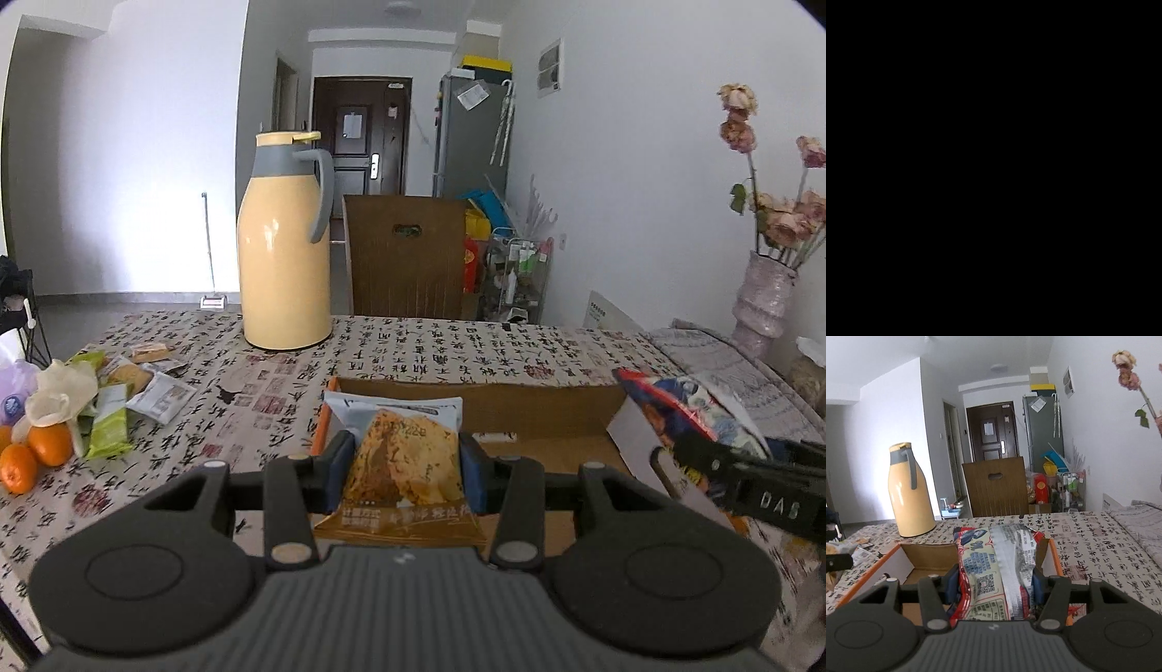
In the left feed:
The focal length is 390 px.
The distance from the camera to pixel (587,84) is 1.39 meters.
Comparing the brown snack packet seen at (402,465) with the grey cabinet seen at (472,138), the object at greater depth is the grey cabinet.
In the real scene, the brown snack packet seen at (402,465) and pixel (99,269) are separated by 3.62 meters, point to point.
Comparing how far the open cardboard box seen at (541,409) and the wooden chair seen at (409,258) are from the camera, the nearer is the open cardboard box.
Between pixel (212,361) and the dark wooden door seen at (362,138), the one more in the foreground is pixel (212,361).
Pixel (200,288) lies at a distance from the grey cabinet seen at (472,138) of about 2.41 meters.
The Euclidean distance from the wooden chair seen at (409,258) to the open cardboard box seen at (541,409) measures 0.87 meters.
